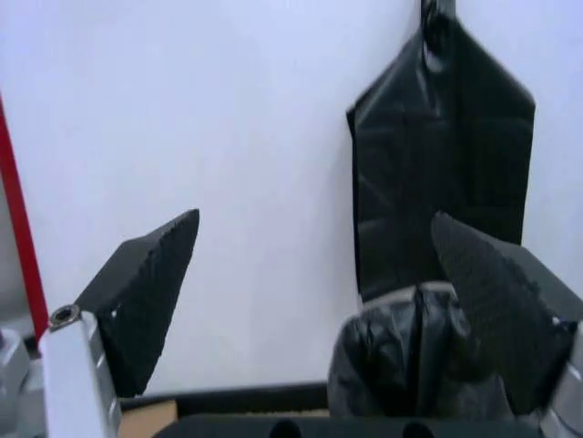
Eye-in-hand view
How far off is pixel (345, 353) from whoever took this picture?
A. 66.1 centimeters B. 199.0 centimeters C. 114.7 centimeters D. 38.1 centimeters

D

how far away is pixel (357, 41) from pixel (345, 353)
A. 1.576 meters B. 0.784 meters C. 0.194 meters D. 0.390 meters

D

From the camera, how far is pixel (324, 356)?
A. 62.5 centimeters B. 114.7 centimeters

A

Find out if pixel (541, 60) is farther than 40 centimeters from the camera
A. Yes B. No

A

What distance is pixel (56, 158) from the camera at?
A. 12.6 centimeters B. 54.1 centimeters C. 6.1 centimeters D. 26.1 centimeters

B

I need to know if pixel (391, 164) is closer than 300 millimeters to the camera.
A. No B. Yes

A

